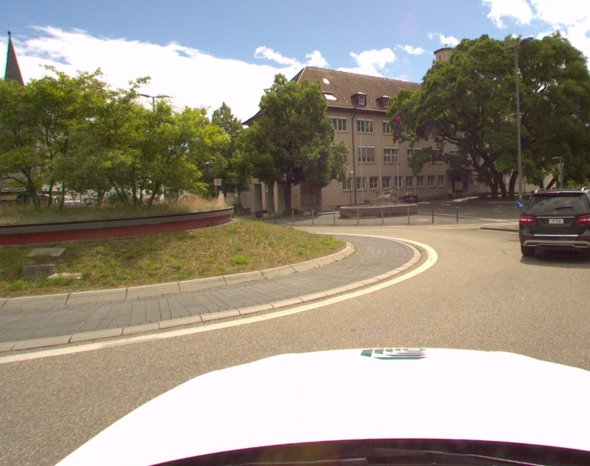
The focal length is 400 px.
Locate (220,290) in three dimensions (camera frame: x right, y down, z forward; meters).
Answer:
(-1.21, 0.98, 7.65)

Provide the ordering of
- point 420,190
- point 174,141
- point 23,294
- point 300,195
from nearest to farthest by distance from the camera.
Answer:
point 23,294
point 174,141
point 300,195
point 420,190

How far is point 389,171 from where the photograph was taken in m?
48.5

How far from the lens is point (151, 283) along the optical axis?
793 centimetres

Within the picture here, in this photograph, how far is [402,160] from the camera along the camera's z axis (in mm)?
49229

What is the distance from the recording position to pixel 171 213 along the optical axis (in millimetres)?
10426

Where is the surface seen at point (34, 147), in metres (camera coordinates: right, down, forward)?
(-6.09, -2.11, 11.27)

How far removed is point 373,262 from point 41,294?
6087 mm

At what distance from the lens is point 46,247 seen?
30.2 feet

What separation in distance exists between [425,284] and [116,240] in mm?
6506

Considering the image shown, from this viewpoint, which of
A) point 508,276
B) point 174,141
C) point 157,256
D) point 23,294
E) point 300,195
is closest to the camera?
point 508,276

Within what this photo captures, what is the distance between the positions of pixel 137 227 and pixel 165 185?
7.11 ft

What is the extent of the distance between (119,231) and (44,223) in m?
1.28

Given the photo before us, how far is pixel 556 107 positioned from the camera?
28632mm

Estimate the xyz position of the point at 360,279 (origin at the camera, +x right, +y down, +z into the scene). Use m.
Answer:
(1.31, 0.89, 7.66)

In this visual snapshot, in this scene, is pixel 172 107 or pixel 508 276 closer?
pixel 508 276

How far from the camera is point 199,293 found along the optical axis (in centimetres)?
741

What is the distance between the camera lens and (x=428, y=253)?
10.8 m

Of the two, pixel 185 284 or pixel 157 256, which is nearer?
pixel 185 284

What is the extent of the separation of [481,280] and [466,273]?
100 cm

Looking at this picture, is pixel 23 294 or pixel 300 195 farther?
pixel 300 195

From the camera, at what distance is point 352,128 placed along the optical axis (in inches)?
1811

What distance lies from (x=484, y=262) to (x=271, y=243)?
5.27 m
